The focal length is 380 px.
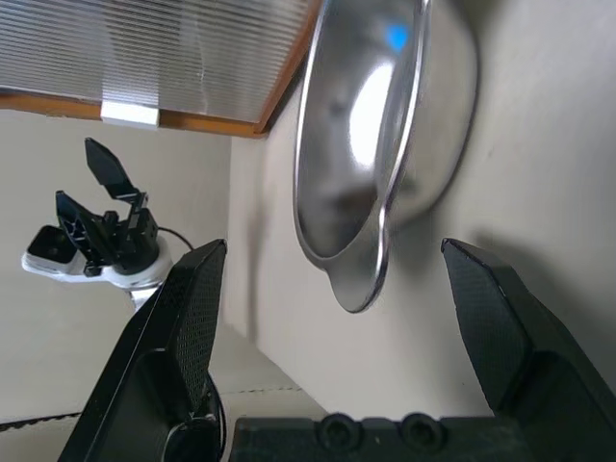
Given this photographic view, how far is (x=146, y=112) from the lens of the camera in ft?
1.392

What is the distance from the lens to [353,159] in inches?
8.24

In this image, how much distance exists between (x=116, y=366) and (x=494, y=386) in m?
0.073

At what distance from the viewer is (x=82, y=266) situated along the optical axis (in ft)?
1.192

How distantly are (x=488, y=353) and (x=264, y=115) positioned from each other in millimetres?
409

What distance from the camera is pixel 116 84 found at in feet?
1.220

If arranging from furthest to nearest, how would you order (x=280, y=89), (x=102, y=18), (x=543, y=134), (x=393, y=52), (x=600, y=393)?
(x=280, y=89)
(x=102, y=18)
(x=393, y=52)
(x=543, y=134)
(x=600, y=393)

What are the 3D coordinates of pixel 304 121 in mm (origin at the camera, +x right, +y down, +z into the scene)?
(1, -65, 227)

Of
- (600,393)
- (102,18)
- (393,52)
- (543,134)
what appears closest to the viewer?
(600,393)

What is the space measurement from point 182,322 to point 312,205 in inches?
5.90

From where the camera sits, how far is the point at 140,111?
0.422 metres

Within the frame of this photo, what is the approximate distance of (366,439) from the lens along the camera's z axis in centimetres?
6.2

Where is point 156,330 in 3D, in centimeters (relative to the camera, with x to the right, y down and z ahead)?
(-2.7, 1.8, 6.9)

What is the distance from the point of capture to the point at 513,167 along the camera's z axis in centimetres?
11.9

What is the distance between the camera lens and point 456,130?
0.406 feet

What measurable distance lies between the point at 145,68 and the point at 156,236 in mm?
167

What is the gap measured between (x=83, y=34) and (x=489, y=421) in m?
0.355

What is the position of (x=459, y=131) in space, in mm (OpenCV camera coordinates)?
(51, -33, 125)

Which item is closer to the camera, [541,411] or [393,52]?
[541,411]

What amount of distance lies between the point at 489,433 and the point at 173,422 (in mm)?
58

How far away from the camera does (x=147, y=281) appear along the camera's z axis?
40.0cm

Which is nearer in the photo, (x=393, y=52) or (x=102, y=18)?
(x=393, y=52)

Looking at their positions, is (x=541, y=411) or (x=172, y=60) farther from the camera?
(x=172, y=60)
